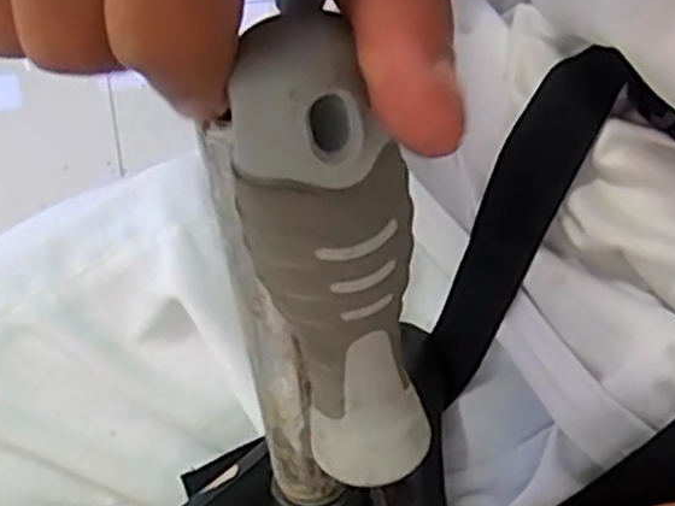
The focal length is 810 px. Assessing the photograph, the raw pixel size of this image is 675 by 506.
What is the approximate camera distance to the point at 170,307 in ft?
1.173

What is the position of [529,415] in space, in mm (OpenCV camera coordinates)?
(79, 67, 343)

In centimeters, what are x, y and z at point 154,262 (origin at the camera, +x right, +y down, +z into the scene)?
(-8.3, 0.4, 36.2)

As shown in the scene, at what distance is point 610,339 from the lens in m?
0.303

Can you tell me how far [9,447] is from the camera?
37.6 centimetres

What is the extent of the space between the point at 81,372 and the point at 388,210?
0.260m

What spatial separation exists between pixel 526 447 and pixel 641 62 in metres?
0.165

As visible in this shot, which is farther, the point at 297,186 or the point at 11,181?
the point at 11,181

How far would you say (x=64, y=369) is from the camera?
1.218 feet

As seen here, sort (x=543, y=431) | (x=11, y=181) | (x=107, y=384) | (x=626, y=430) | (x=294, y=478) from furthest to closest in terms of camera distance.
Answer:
(x=11, y=181) > (x=107, y=384) > (x=543, y=431) > (x=626, y=430) > (x=294, y=478)

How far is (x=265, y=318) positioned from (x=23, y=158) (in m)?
0.983

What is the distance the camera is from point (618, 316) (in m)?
0.303

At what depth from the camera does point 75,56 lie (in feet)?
0.419

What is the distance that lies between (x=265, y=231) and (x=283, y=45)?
3.6 centimetres

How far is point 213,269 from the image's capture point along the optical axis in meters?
0.368

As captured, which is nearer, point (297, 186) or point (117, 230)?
point (297, 186)

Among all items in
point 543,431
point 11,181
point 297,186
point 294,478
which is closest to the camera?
point 297,186

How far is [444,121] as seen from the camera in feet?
0.424

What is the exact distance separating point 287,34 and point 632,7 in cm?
14.0

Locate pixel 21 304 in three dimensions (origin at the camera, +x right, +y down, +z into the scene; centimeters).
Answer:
(-15.0, 2.4, 37.2)

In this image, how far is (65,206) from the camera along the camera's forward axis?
417 mm

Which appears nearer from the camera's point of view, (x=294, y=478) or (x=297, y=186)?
(x=297, y=186)
